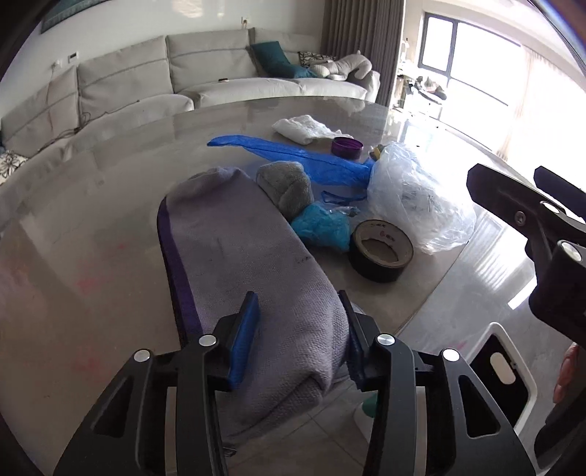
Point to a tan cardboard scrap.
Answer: The camera can't see the tan cardboard scrap from here.
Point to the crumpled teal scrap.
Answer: (320,225)
